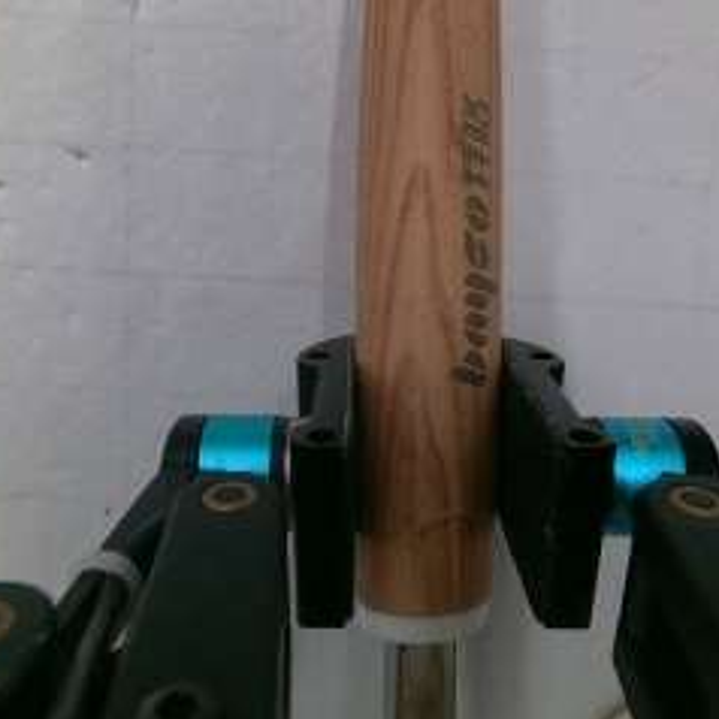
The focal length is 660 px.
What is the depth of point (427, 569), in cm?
8.2
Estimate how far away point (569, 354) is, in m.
0.111
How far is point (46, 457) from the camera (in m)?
0.110
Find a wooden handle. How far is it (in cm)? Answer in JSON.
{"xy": [427, 303], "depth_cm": 8.1}
